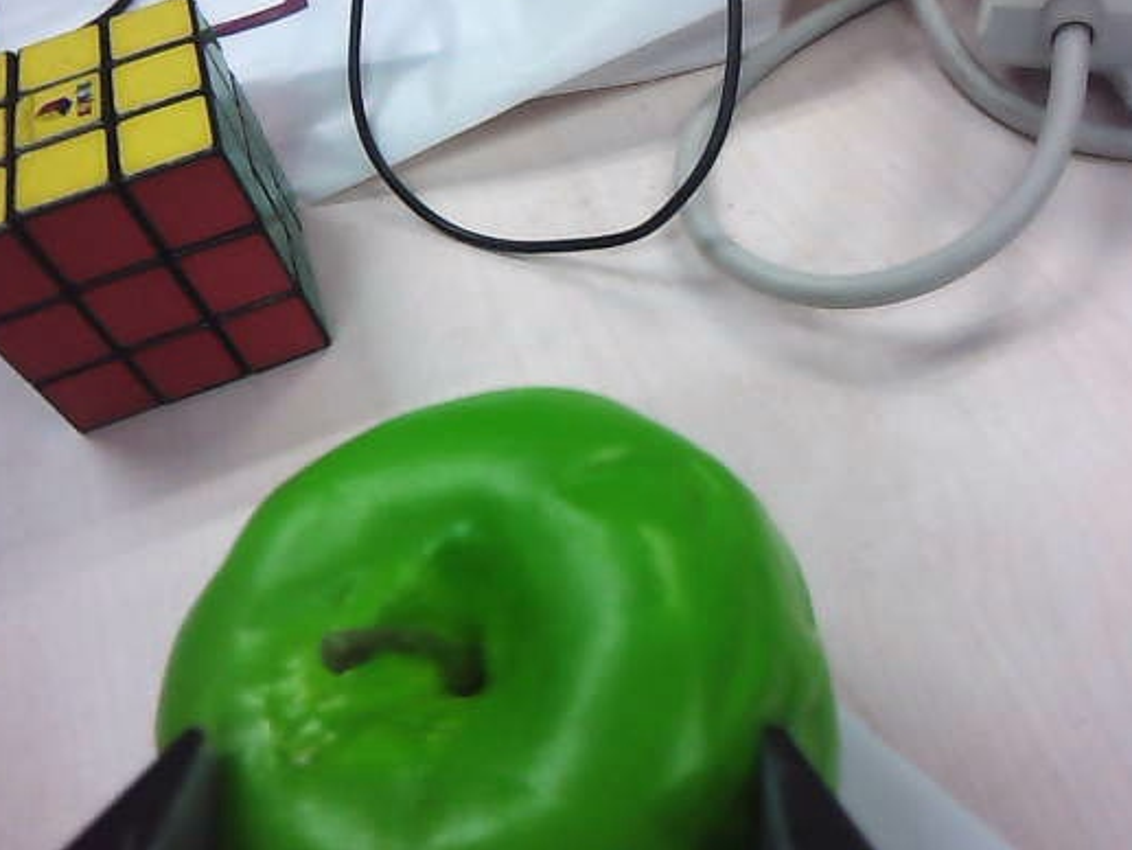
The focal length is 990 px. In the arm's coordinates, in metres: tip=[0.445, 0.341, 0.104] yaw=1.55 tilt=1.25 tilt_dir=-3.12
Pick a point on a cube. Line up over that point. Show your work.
Cube: pixel (108, 220)
Going straight down, the gripper lands at: (486, 745)
Gap right in the picture ~ -0.082 m
Gap up in the picture ~ 0.101 m
Picture right, in the arm's axes = (cos(yaw), sin(yaw)) = (cos(1.55), sin(1.55)) = (0.021, 1.000)
Picture up, in the arm's axes = (-sin(yaw), cos(yaw)) = (-1.000, 0.021)
Move = gap right * picture right + gap up * picture up = -0.082 * (0.021, 1.000) + 0.101 * (-1.000, 0.021) = (-0.103, -0.080) m
Goal = tip + move = (0.445, 0.341) + (-0.103, -0.080) = (0.342, 0.261) m
Length of the move = sqrt((-0.103)**2 + (-0.080)**2) = 0.130 m
Lined up before moving (within 0.02 m)? 0.130 >= 0.02, so no
